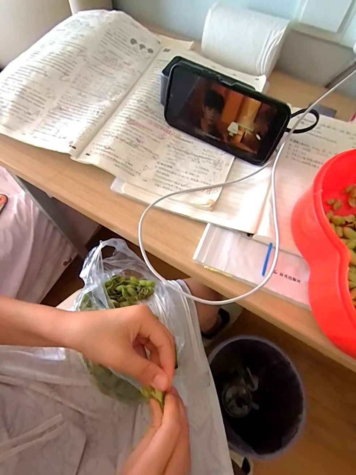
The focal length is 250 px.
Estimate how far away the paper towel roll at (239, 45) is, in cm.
41.8
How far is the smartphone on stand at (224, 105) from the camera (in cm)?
33.1
